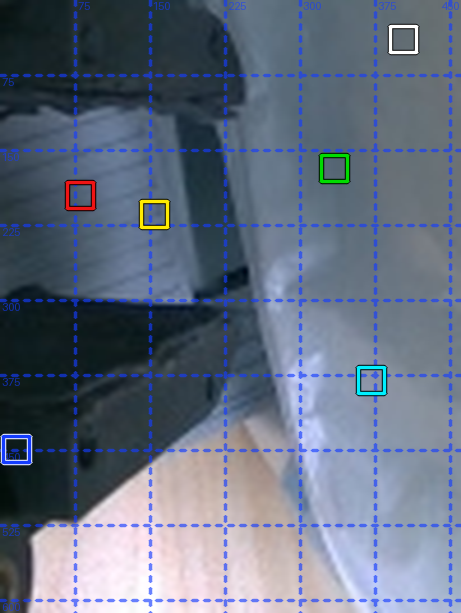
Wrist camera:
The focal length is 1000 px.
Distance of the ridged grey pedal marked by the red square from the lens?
10.1 cm
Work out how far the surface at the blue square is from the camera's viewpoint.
7.6 cm
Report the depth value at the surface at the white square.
7.6 cm
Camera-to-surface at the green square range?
9.1 cm
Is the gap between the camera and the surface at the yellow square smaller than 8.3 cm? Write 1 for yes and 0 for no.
0
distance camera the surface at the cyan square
9.7 cm
